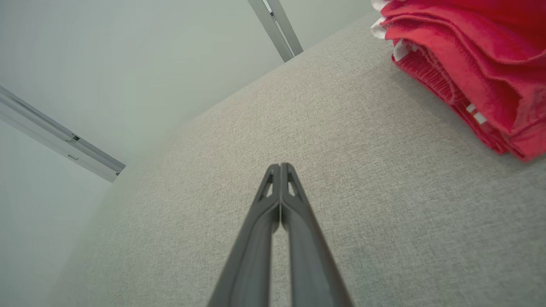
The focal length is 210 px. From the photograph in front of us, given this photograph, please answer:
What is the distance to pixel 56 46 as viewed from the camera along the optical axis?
0.662 metres

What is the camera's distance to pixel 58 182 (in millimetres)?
779

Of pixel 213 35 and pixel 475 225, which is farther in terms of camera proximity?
pixel 213 35

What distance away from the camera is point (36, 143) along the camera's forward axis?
76.5cm

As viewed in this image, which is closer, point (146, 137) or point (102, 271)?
point (102, 271)

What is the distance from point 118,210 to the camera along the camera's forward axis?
0.417 meters

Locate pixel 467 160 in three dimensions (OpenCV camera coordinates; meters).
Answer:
(0.139, 0.005, 0.145)

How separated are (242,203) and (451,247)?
7.06 inches

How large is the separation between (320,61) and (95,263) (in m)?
0.508

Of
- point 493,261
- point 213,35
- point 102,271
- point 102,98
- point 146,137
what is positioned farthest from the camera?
point 146,137

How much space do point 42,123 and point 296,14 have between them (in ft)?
3.555

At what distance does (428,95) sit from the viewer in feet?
0.613

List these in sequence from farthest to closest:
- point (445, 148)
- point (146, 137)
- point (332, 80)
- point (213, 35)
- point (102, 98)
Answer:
point (146, 137), point (102, 98), point (213, 35), point (332, 80), point (445, 148)

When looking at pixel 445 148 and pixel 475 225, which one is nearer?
pixel 475 225

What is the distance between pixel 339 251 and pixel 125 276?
302 mm

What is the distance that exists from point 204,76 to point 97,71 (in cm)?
38.8

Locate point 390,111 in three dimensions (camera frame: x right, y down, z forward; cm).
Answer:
(11.2, -3.9, 19.9)

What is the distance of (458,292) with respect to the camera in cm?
11.5

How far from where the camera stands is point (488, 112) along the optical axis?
12.1cm

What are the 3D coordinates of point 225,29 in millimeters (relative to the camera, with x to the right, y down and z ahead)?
(-148, -388, 656)

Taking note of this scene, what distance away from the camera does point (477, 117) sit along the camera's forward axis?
139 mm

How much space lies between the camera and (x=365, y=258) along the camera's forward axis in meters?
0.147

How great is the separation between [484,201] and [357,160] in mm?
87
